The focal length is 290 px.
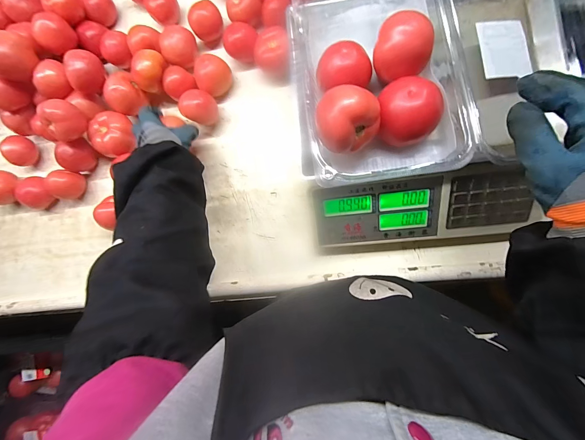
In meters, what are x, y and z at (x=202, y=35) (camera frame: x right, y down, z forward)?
(-0.170, -0.348, 0.541)

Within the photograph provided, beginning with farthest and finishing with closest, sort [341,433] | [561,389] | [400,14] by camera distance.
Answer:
[400,14] → [561,389] → [341,433]

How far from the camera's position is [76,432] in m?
0.174

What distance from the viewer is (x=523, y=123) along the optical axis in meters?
0.253

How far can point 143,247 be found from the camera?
1.051 feet

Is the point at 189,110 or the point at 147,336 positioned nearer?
the point at 147,336

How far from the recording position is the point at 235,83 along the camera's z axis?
1.809 ft

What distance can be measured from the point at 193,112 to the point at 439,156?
1.306 feet

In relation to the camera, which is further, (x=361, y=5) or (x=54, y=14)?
(x=54, y=14)

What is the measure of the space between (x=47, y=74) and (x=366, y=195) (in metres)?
0.574

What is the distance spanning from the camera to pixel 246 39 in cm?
51.5

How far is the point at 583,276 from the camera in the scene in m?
0.235

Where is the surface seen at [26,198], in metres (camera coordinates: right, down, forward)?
(-0.509, -0.040, 0.547)

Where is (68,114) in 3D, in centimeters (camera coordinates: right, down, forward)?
(-38.2, -18.0, 48.9)

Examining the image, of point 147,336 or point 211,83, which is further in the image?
point 211,83

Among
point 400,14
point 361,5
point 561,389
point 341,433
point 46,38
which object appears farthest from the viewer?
point 46,38

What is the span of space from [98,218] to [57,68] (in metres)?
0.270

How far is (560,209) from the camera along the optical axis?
248 millimetres

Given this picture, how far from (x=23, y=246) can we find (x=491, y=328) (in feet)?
2.669

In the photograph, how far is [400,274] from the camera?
46.6 cm

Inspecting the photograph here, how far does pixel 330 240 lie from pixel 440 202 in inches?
6.79

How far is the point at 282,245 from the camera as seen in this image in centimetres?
52.4

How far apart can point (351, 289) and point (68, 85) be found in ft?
1.970
